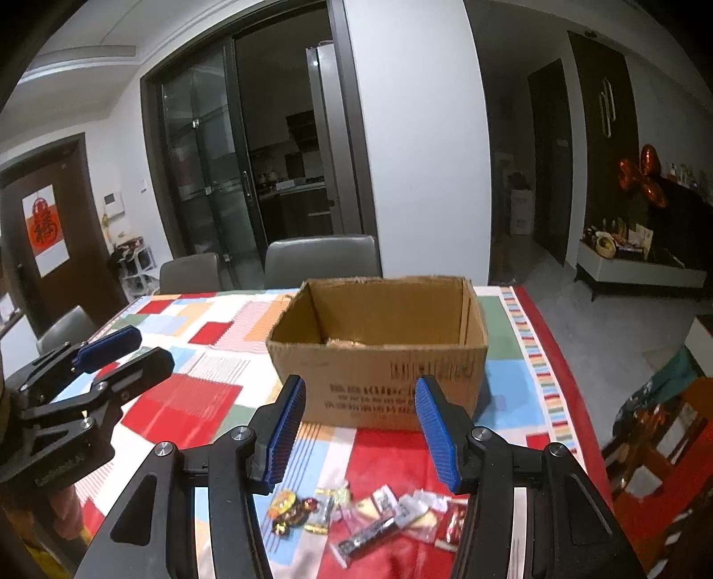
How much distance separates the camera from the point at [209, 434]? The camera is 13.7 inches from the point at [209, 434].
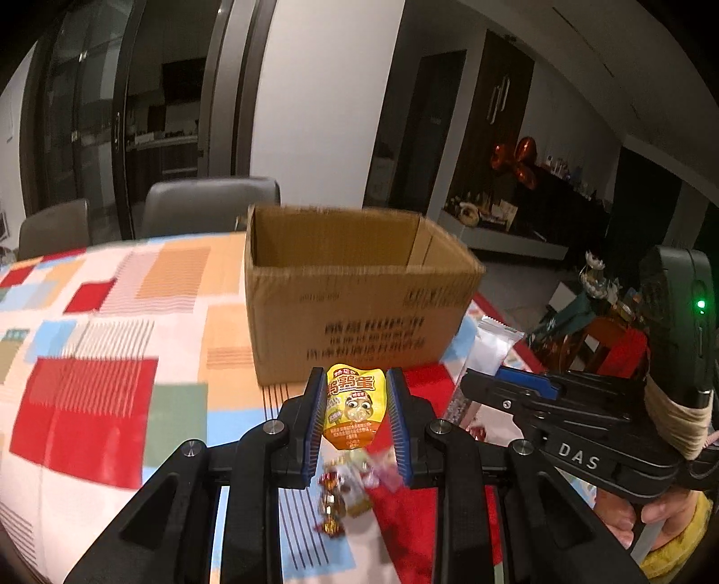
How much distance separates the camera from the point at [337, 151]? The camera is 47.1 inches from the point at [337, 151].
